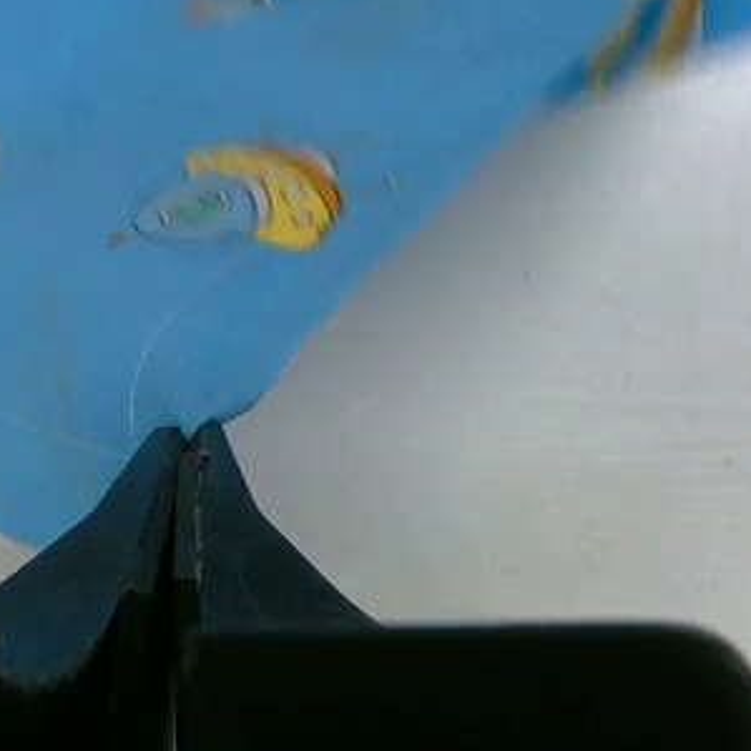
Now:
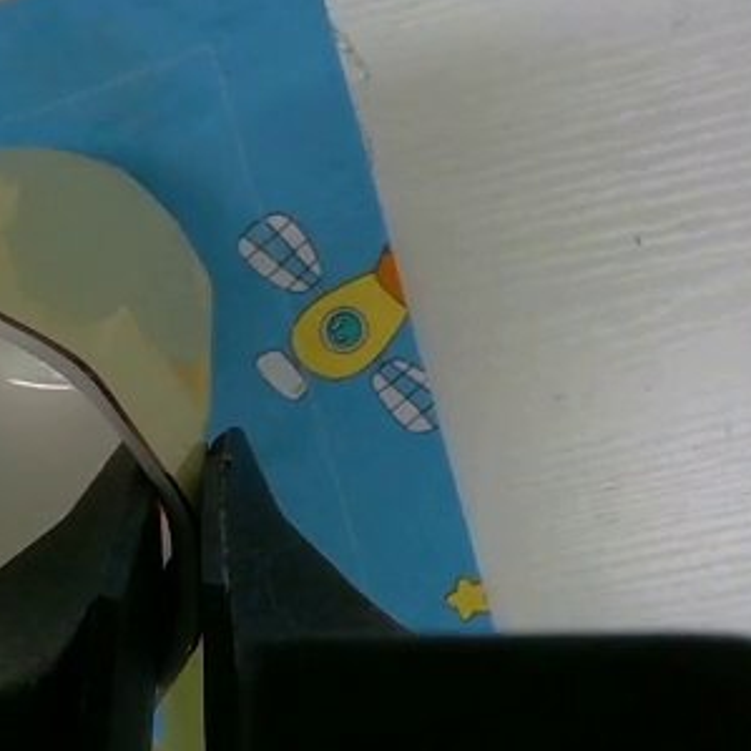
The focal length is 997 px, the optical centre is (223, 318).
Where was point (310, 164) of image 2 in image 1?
out of view
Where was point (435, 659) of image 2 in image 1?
on the gripper
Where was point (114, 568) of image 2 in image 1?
on the gripper
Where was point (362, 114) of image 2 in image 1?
out of view
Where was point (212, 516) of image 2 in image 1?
on the gripper
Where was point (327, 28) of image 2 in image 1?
out of view
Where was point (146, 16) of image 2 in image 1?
out of view
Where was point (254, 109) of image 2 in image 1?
out of view
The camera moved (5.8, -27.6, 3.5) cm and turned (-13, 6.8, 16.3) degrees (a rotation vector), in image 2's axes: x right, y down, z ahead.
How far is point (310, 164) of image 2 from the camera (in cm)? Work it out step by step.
Match in image 1: out of view, so can't triangulate
Depth by eye: about 23.6 cm
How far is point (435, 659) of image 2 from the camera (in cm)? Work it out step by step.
Match in image 1: it moves with the camera, so can't triangulate
Depth by eye: about 3.3 cm
